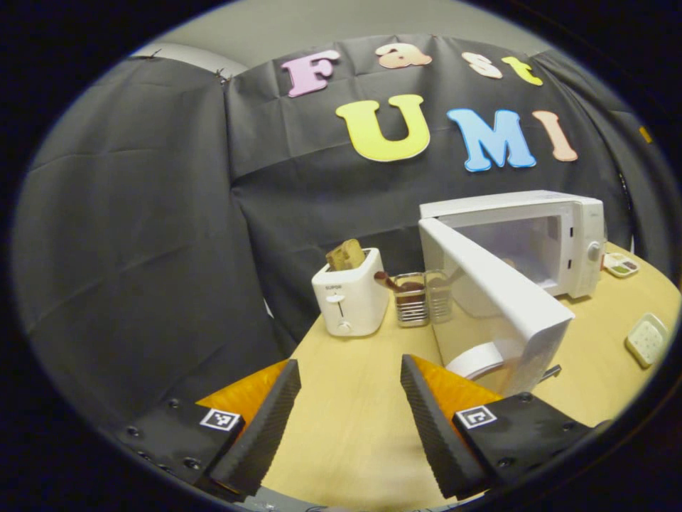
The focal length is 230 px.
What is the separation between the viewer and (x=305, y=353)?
18.76 inches

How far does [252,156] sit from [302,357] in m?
0.84

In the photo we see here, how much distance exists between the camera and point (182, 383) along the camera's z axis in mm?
488

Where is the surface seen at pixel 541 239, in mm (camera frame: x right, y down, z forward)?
(424, -43, 339)

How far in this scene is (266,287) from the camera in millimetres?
940

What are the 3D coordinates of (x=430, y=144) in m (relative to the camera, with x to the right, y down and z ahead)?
(0.335, -0.483, 0.713)

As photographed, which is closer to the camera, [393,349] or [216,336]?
[393,349]

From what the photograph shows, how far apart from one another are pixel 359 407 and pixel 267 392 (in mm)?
298

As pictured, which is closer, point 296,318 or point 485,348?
point 485,348

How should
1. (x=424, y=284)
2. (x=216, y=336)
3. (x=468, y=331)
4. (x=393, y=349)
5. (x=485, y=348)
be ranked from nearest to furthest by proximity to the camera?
(x=485, y=348)
(x=468, y=331)
(x=393, y=349)
(x=424, y=284)
(x=216, y=336)

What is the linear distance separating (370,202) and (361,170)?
0.14 metres

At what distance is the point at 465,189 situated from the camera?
73.0cm

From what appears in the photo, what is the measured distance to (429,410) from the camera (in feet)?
0.24

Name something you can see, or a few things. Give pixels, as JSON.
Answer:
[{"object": "microwave", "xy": [532, 241]}]

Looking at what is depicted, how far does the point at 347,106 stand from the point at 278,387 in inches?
39.44

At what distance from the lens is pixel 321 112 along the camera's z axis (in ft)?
2.50

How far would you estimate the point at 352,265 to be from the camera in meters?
0.54

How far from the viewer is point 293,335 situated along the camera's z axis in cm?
101.4
